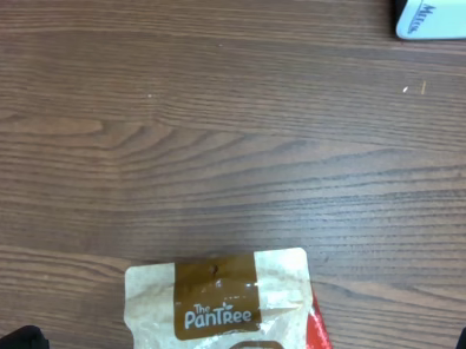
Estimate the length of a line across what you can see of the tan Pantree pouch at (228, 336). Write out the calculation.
Real size: about 14.2 cm
Edges: (133, 336), (304, 336)
Apparent size = 304 - 133 = 171 px
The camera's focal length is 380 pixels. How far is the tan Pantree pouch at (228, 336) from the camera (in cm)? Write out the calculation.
Distance = focal length * real size / apparent size = 380 * 14.2 / 171 = 31.6 cm
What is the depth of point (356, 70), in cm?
35.1
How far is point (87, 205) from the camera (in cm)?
34.4
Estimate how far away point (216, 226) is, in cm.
33.9
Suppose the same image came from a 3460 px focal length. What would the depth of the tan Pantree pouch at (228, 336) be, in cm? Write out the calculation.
Distance = focal length * real size / apparent size = 3460 * 14.2 / 171 = 287.3 cm
